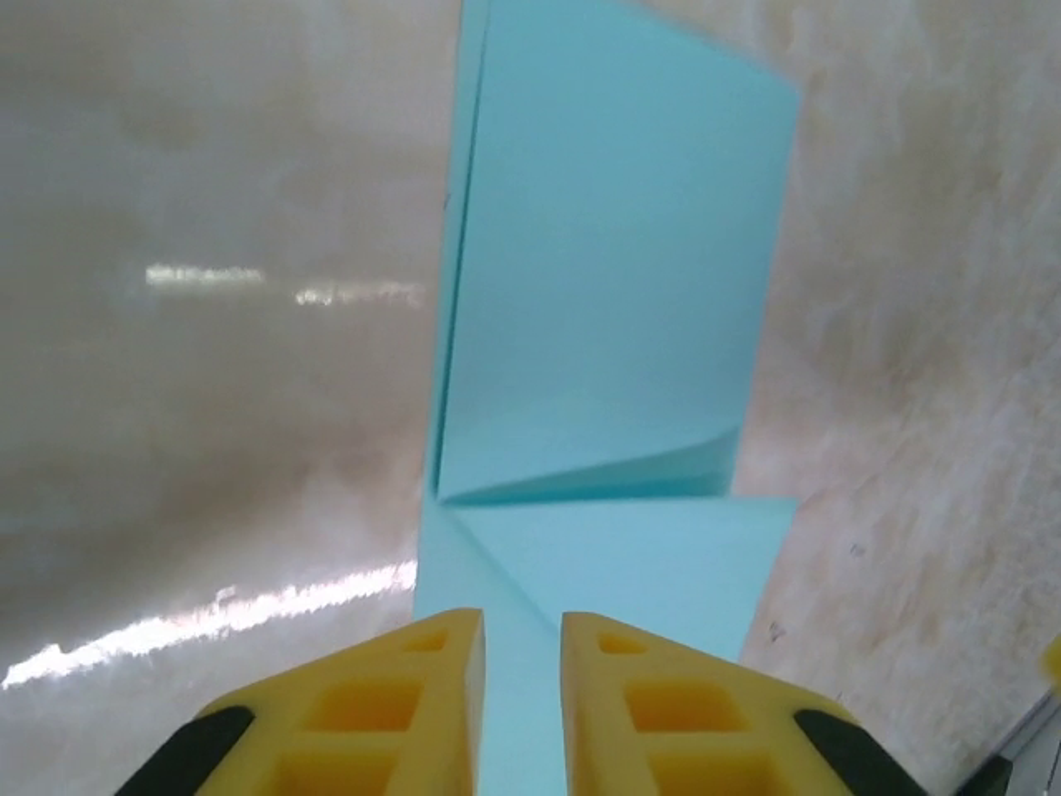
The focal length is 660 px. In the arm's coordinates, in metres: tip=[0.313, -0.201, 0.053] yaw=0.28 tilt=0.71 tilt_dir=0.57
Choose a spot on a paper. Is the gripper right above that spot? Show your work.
Paper: at (614, 282)
Going straight down, the gripper lands at: (392, 541)
Error right in the picture ≈ 0.055 m
Error up in the picture ≈ 0.046 m
Picture right, in the arm's axes = (cos(yaw), sin(yaw)) = (cos(0.28), sin(0.28)) = (0.961, 0.276)
Picture up, in the arm's axes = (-sin(yaw), cos(yaw)) = (-0.276, 0.961)
Move = error right * picture right + error up * picture up = 0.055 * (0.961, 0.276) + 0.046 * (-0.276, 0.961) = (0.040, 0.059) m
Goal = tip + move = (0.313, -0.201) + (0.040, 0.059) = (0.353, -0.142) m
Length of the move = sqrt(0.040^2 + 0.059^2) = 0.071 m
Lined up (within 0.02 m)? 0.071 >= 0.02, so no
